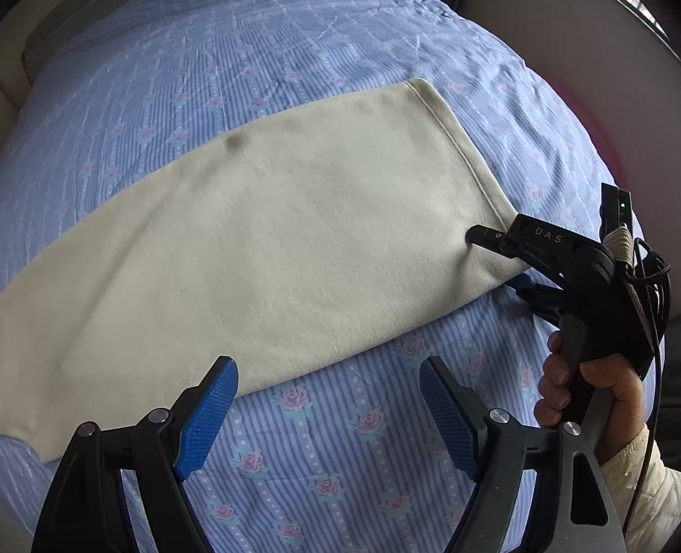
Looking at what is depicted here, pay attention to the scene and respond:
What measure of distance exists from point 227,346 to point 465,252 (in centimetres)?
22.1

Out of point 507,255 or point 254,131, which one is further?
point 254,131

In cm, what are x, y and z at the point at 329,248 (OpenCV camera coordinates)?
(-0.9, -2.3, 23.6)

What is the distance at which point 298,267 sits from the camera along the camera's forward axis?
231mm

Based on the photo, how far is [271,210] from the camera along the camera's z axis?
0.798ft

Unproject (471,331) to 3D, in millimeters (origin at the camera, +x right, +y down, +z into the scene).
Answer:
(113, 46, 222)

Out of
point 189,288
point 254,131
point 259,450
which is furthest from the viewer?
point 254,131

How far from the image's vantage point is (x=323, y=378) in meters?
0.21

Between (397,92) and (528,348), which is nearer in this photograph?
(528,348)

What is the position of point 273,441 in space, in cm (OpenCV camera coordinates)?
(-5.3, 13.2, 19.4)

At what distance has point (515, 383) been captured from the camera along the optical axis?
205 millimetres

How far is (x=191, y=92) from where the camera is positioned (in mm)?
292

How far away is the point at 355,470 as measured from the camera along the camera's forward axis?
19.0 cm

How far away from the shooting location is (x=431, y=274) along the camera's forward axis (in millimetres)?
233

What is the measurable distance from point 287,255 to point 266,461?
0.17 meters

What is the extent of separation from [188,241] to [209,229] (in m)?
0.02

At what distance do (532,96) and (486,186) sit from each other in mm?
284

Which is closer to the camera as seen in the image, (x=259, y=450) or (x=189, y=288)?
(x=259, y=450)

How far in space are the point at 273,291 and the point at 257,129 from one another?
0.18 metres

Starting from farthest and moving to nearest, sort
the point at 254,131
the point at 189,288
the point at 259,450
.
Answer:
1. the point at 254,131
2. the point at 189,288
3. the point at 259,450

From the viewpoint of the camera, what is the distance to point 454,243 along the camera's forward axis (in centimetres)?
23.9

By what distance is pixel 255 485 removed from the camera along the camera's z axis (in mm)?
183

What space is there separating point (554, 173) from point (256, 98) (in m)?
0.39
